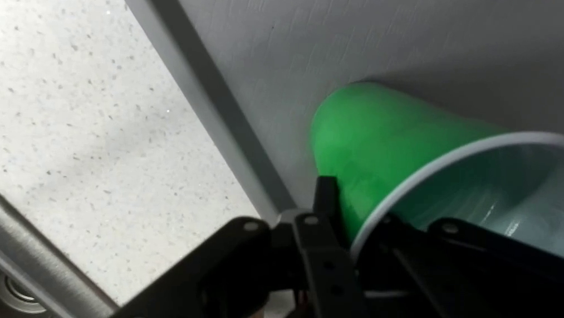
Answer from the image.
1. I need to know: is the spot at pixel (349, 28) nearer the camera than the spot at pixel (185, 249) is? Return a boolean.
True
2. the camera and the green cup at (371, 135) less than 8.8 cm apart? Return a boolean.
False
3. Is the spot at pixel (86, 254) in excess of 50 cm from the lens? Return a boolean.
False
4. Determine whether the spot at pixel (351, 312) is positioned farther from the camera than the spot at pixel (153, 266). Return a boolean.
False
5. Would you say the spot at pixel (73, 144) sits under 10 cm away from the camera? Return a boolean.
False
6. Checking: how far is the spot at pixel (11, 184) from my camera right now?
25.1 cm
